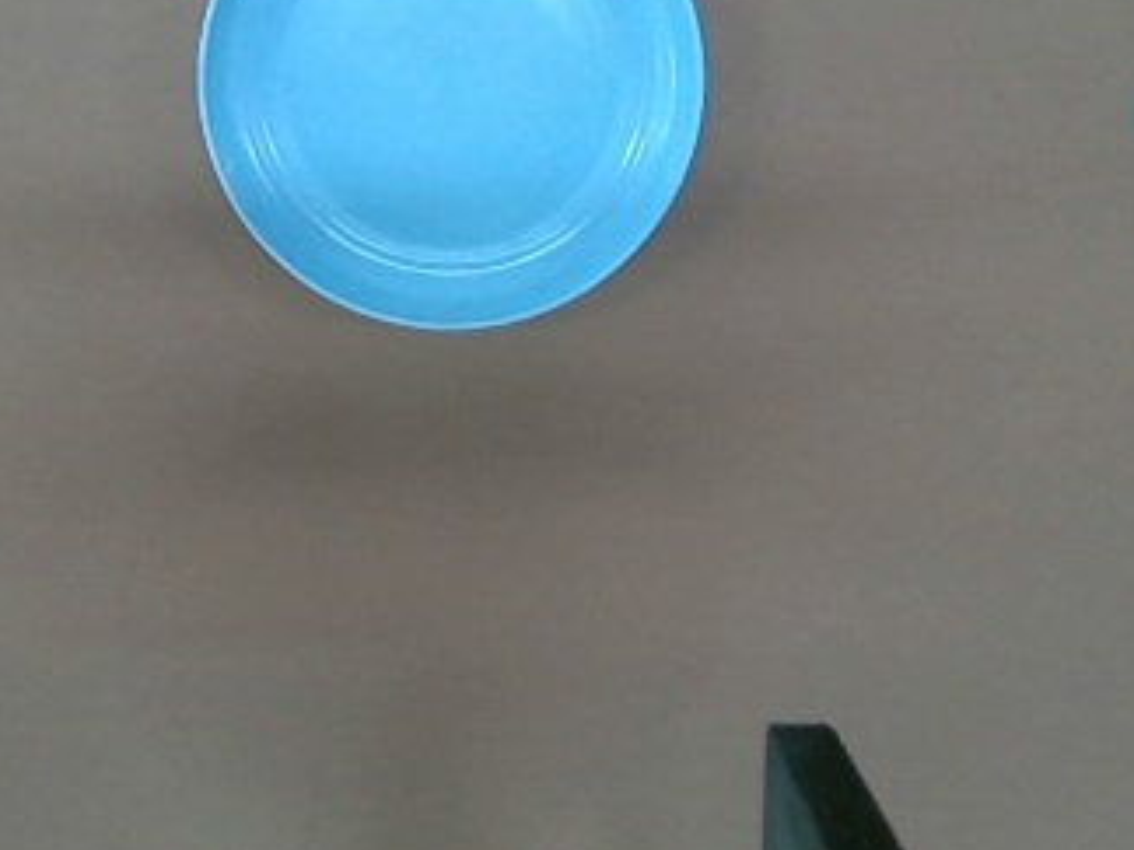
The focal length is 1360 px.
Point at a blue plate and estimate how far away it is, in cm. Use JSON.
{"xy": [449, 68], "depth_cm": 54.8}
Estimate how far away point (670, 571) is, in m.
0.608
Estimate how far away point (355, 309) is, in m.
0.552
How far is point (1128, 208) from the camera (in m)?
0.570
